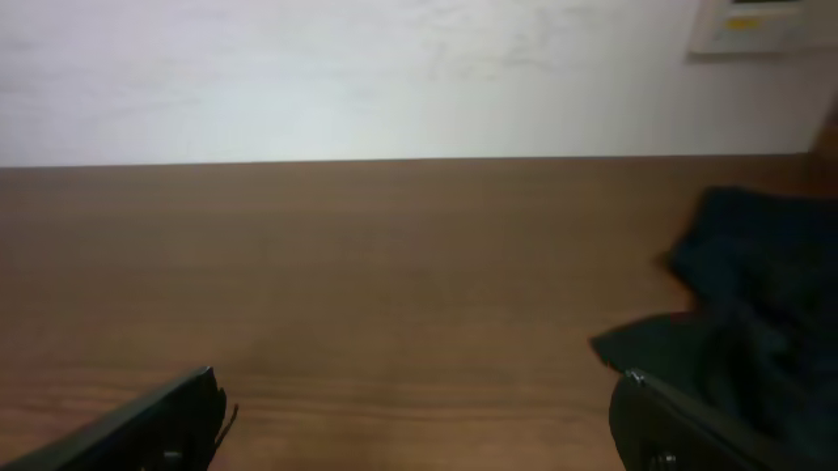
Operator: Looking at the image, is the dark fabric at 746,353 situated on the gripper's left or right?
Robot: right
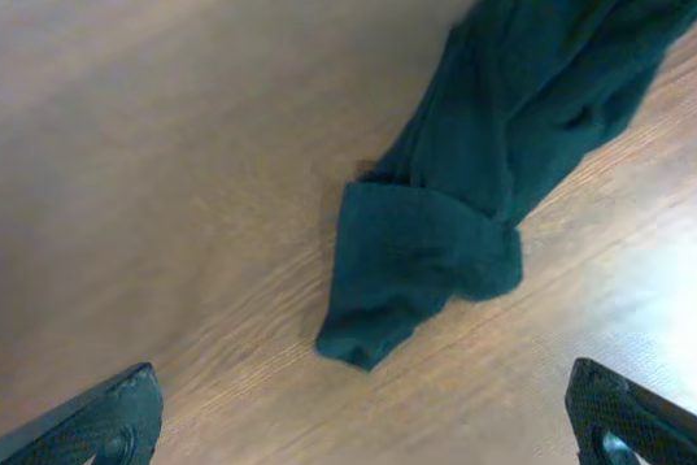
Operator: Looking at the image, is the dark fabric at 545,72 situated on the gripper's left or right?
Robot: right
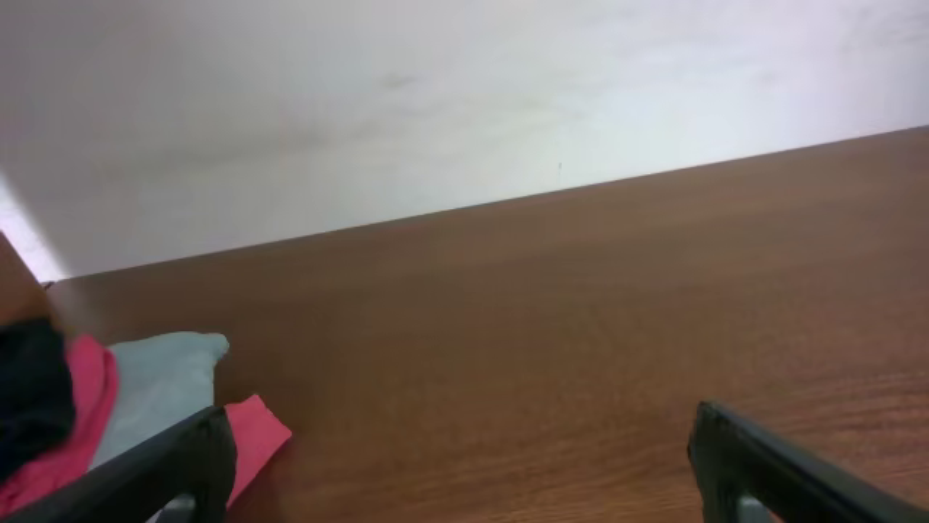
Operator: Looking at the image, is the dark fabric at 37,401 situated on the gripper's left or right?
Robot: left
